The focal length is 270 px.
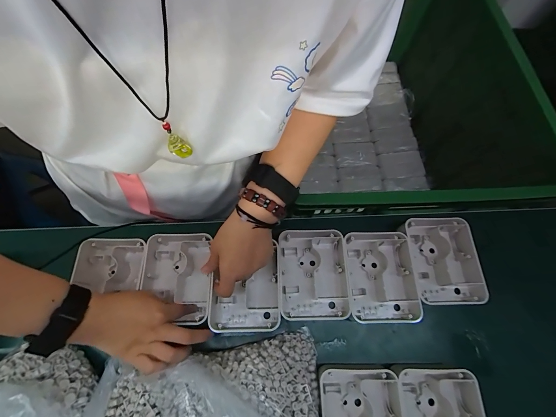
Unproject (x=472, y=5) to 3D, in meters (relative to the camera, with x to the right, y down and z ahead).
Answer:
(0.431, -0.451, 0.591)

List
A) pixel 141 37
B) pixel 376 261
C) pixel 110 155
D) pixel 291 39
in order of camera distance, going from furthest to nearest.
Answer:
1. pixel 376 261
2. pixel 110 155
3. pixel 291 39
4. pixel 141 37

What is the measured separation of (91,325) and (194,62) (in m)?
0.288

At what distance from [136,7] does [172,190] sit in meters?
0.228

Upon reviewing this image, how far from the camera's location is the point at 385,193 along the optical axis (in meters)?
0.431

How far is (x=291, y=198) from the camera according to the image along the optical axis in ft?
1.022

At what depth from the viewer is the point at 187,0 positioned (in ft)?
0.460

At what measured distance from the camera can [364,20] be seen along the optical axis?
0.659 feet

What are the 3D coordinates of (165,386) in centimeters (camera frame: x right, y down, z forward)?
(-12.8, 20.1, 30.1)

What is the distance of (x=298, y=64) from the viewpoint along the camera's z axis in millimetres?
193

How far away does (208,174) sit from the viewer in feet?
1.118

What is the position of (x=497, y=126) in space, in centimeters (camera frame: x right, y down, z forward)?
(46.9, -17.6, 56.9)

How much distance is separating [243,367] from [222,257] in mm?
135

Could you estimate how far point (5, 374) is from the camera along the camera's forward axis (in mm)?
325

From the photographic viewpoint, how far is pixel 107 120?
196 millimetres

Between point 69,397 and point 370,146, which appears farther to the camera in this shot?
point 370,146

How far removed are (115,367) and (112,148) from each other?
0.270m

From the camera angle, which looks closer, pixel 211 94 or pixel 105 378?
pixel 211 94

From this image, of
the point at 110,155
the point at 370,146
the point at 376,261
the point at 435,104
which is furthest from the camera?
the point at 370,146

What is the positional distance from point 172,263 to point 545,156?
677 mm

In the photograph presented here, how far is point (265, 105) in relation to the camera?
214 mm

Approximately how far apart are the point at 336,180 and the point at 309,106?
0.501 meters

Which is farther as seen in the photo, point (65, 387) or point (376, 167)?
point (376, 167)
